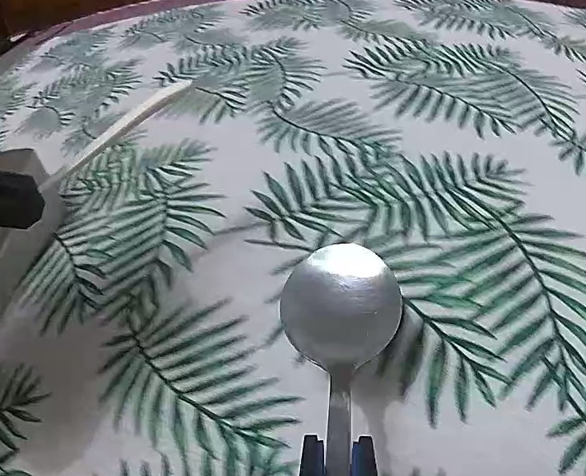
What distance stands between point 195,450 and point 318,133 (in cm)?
23.1

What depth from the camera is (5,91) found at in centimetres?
67.5

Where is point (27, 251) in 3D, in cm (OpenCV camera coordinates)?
(-17.9, 0.2, 29.8)

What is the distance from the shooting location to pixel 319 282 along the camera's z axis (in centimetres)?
16.0

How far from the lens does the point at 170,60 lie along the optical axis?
0.53 metres

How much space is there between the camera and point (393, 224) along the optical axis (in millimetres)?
259

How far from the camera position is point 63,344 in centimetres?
24.2

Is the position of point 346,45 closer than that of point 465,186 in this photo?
No

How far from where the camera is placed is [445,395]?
0.592 feet

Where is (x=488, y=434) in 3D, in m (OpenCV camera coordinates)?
(0.074, 0.073, 0.164)

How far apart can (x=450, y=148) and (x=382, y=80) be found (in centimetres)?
11.8

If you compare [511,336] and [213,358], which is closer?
[511,336]

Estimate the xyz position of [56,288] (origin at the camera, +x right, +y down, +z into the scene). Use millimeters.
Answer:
(-146, 25, 277)

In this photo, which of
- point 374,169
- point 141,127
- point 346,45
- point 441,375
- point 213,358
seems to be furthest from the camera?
point 346,45

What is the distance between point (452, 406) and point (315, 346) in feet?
0.22

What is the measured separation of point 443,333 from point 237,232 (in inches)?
5.11

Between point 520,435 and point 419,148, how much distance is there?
19.7 centimetres

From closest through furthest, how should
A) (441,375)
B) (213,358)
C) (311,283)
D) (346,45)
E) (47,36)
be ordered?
(311,283)
(441,375)
(213,358)
(346,45)
(47,36)

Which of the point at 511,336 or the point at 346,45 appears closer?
the point at 511,336

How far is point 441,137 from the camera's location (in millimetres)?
313

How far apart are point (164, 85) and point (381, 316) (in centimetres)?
40.2

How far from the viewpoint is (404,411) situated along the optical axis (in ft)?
0.59

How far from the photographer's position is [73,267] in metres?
0.29
